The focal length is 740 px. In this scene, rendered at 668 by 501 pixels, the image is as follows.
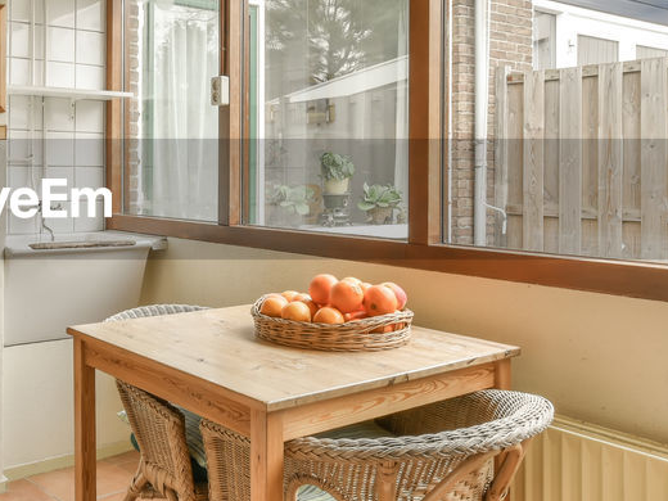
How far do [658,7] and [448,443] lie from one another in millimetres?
1414

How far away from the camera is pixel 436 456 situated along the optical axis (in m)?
1.47

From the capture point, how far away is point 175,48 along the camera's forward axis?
11.6 feet

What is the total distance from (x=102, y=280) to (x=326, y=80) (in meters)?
1.27

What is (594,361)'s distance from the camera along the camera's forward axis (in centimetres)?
205

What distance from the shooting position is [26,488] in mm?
2880

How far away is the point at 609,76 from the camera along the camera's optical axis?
2207 mm

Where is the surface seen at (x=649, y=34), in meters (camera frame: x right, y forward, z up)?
(0.82, 2.23, 0.60)

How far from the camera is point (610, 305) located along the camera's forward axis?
2.01 meters

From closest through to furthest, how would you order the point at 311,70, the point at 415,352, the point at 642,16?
1. the point at 415,352
2. the point at 642,16
3. the point at 311,70

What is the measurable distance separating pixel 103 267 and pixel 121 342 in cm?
134

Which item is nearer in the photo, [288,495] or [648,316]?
[288,495]

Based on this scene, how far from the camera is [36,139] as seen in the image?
3.31 metres

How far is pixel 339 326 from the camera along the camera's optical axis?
72.8 inches

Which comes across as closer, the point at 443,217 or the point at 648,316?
the point at 648,316

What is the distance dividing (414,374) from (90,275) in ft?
5.89

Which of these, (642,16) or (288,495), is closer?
(288,495)

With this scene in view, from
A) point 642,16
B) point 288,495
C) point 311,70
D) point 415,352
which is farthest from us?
point 311,70

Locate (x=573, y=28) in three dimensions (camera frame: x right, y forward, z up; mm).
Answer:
(702, 2474, 689)

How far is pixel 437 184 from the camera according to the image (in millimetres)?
2383

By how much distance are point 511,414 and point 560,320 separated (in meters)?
0.43

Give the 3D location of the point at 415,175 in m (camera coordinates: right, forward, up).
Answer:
(0.23, 2.40, 0.24)

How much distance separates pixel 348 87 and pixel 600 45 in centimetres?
87
